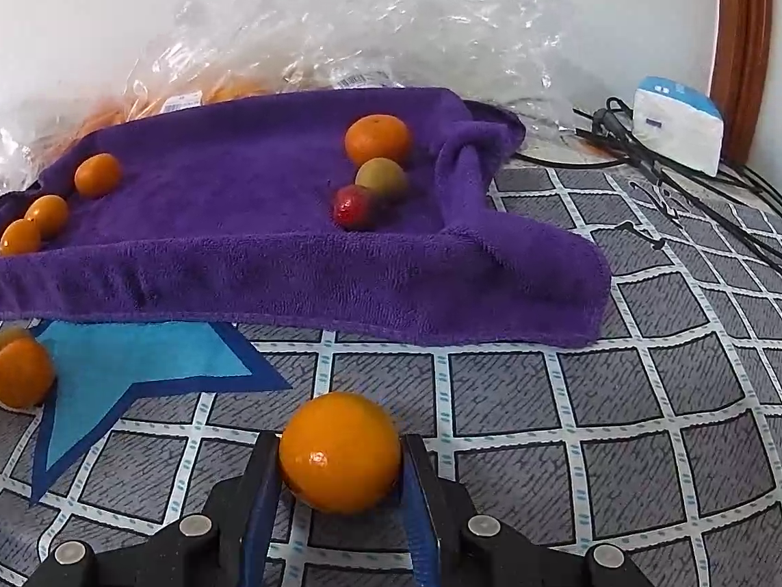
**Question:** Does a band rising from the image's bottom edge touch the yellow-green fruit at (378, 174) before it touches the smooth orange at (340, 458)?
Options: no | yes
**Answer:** no

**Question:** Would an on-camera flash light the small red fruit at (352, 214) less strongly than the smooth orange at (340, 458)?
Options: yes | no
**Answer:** yes

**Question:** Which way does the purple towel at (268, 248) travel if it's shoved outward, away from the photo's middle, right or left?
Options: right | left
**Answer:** left

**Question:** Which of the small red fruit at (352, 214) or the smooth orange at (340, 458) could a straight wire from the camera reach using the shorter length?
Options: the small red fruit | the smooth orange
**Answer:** the smooth orange

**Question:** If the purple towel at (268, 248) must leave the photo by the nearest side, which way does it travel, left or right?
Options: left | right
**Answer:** left

